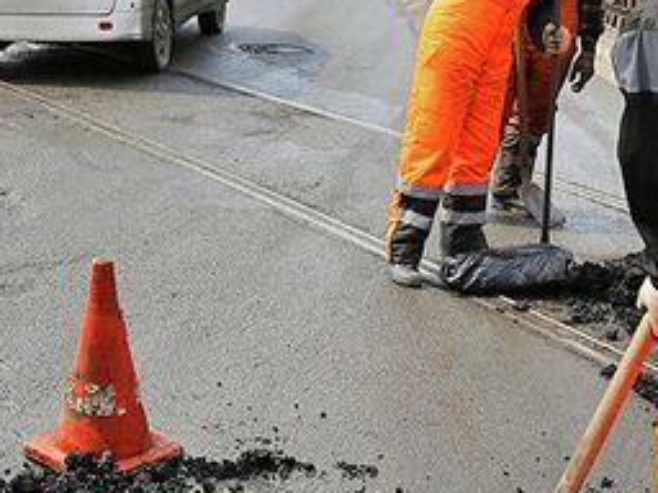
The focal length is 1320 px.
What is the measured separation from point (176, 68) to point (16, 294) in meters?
7.09

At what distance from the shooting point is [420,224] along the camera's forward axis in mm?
6376

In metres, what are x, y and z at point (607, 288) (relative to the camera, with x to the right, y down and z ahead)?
(1.36, 0.21, 6.43)

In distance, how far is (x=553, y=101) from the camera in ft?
23.2

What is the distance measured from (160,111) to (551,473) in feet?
22.2

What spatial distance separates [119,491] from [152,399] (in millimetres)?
893

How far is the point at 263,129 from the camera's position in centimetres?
1012

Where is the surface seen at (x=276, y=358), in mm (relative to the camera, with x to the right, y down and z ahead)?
(-217, 462, 5458)

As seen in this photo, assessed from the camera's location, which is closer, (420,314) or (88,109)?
(420,314)

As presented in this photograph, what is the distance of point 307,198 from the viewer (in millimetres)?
8074

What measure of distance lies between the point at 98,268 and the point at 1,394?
3.05ft

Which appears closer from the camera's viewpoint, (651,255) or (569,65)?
(651,255)

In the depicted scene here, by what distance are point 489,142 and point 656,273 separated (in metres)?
3.47

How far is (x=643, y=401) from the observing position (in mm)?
5172

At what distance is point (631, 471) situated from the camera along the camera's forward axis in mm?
4531

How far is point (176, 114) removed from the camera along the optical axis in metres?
10.6

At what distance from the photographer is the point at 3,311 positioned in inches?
231

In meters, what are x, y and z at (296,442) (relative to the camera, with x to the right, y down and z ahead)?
(-0.11, 0.69, 4.62)

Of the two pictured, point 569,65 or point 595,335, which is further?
point 569,65

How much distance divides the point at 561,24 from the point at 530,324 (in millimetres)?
1728

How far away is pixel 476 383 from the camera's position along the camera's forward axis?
528cm

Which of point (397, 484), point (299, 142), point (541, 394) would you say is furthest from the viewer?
point (299, 142)

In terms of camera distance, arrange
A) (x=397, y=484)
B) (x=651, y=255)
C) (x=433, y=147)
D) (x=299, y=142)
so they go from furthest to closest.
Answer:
1. (x=299, y=142)
2. (x=433, y=147)
3. (x=397, y=484)
4. (x=651, y=255)
